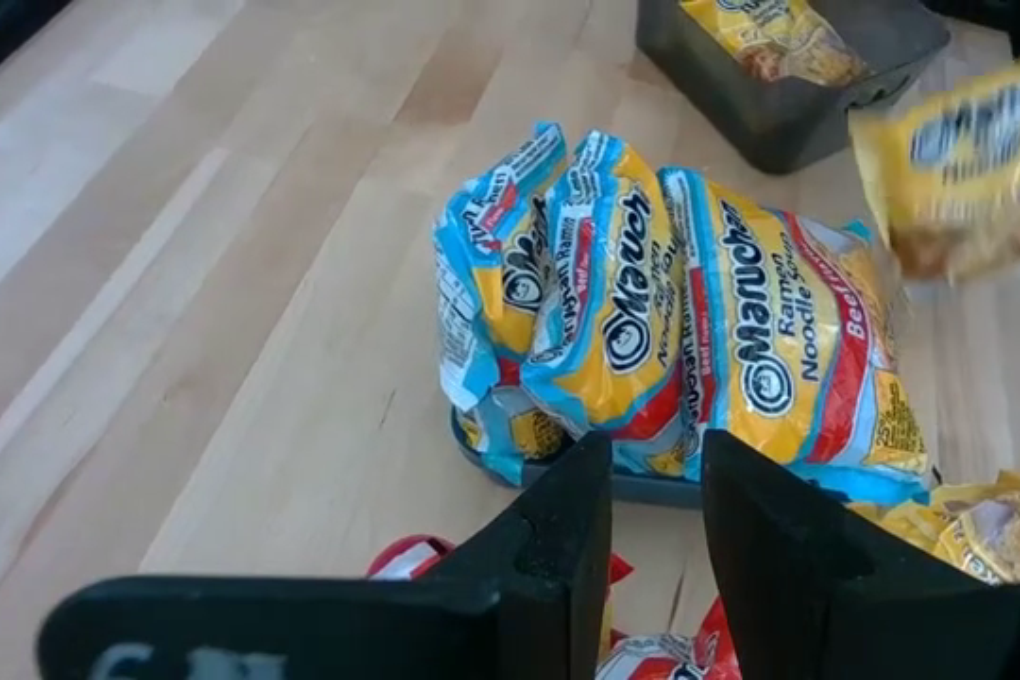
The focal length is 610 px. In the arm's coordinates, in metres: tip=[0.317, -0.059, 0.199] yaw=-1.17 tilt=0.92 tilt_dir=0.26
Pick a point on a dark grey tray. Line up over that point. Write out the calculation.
Dark grey tray: at (745, 104)
Spot straight below the gripper: (541, 620)
Error right in the image ≈ 0.117 m
Error up in the image ≈ 0.311 m
Image right, in the arm's axes = (cos(yaw), sin(yaw)) = (cos(-1.17), sin(-1.17)) = (0.390, -0.921)
Image up, in the arm's axes = (-sin(yaw), cos(yaw)) = (0.921, 0.390)
Move = error right × image right + error up × image up = 0.117 × (0.390, -0.921) + 0.311 × (0.921, 0.390) = (0.332, 0.014) m
New position = tip + move = (0.317, -0.059) + (0.332, 0.014) = (0.649, -0.045) m
Length of the move = √(0.332² + 0.014²) = 0.332 m
Already lined up (within 0.02 m)? 0.332 ≥ 0.02, so no
